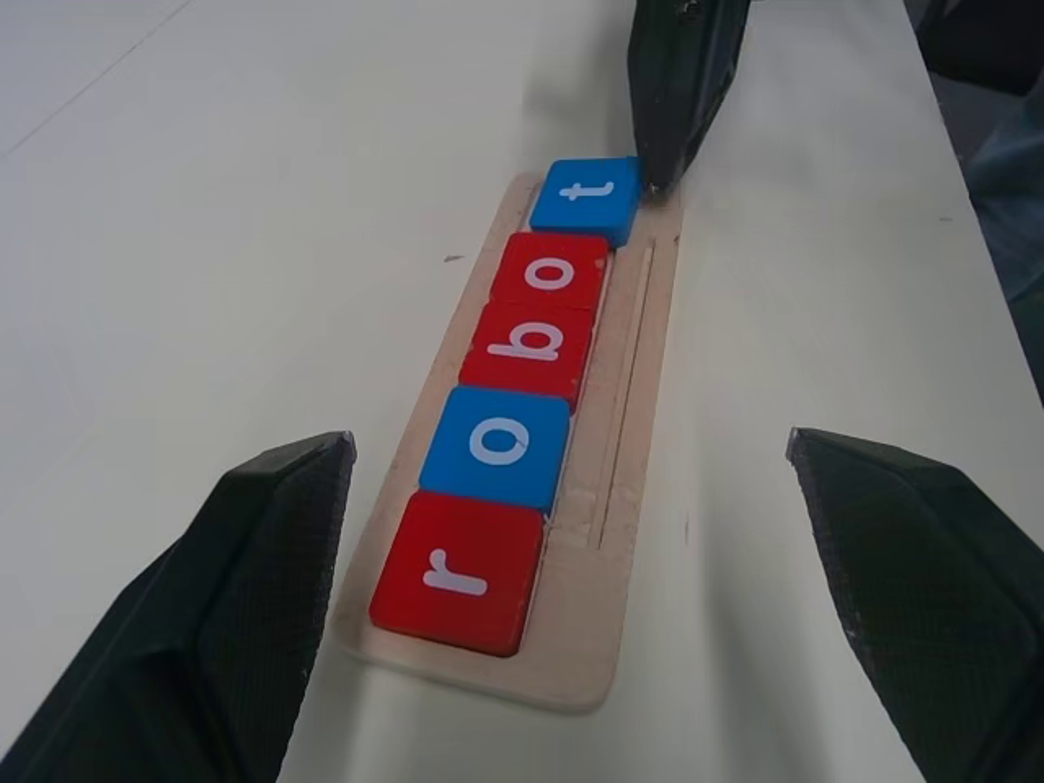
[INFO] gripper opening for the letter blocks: 1.1 in
